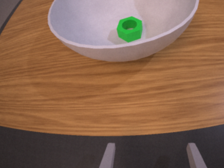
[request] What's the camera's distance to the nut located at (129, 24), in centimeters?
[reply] Roughly 21.1 cm
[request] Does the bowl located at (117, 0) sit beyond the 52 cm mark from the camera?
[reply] No
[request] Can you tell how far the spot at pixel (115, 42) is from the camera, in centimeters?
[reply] Roughly 21.0 cm
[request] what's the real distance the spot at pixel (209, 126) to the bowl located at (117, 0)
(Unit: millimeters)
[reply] Roughly 234 mm
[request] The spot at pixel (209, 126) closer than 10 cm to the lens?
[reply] No
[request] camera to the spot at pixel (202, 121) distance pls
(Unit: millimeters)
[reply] Roughly 143 mm
